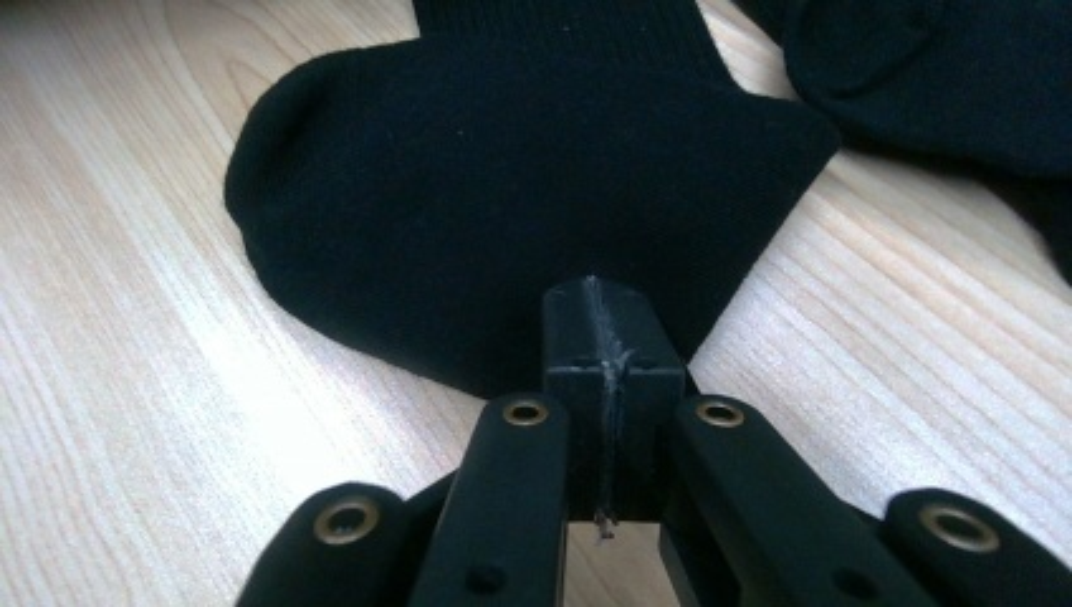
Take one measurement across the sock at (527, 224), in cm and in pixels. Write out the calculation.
Real span ≈ 12.0 cm
Edges: (226, 179), (753, 259)
Span in the image = sqrt((753 - 226)^2 + (259 - 179)^2) = 533 px
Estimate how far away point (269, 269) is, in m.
0.120
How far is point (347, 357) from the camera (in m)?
0.118
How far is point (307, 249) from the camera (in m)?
0.108
